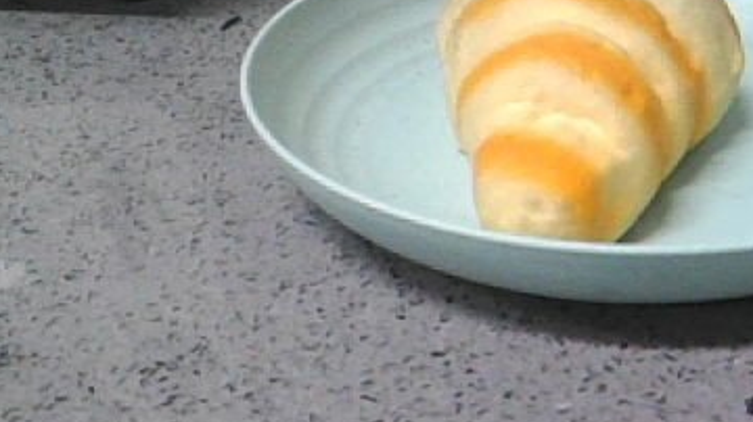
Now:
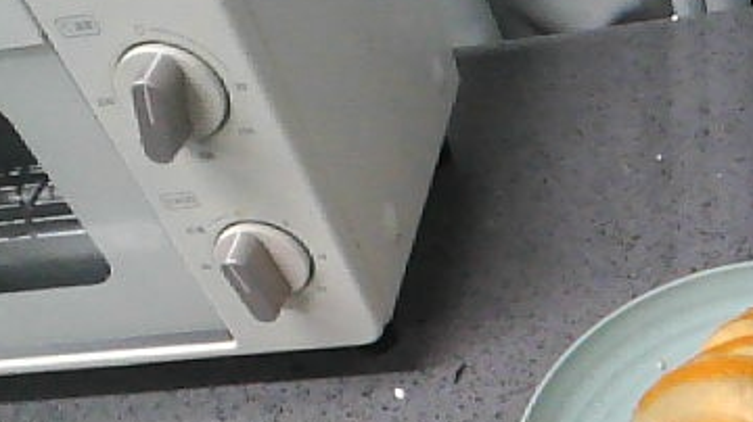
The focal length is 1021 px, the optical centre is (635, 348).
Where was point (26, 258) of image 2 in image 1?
out of view
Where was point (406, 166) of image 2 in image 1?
out of view
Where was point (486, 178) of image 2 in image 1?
out of view
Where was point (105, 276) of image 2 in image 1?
out of view
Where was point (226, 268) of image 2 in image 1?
out of view
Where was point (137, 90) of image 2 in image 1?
out of view
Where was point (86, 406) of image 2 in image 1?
out of view
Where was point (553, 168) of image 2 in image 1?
out of view
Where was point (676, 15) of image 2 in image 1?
out of view
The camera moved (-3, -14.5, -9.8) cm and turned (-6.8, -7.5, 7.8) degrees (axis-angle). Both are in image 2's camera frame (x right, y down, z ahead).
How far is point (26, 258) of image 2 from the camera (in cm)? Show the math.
Same point in image 1: out of view, so can't triangulate
Depth ≈ 41.7 cm
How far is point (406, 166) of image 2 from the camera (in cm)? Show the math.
Same point in image 1: out of view, so can't triangulate
Depth ≈ 46.5 cm
